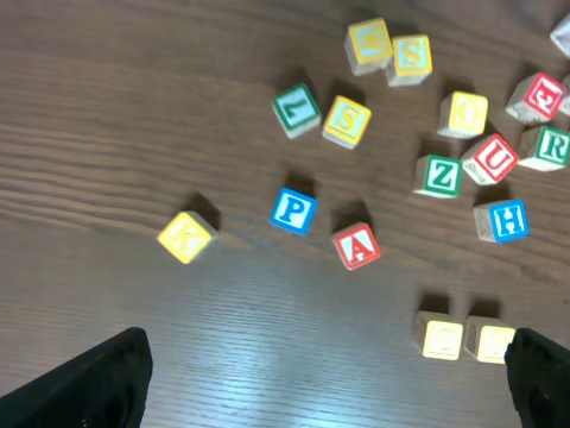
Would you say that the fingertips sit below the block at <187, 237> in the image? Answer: yes
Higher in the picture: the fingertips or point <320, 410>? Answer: the fingertips
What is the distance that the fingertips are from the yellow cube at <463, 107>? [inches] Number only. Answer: 11
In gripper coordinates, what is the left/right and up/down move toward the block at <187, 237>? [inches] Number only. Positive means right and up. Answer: -4, -3
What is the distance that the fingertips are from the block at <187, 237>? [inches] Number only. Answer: 9
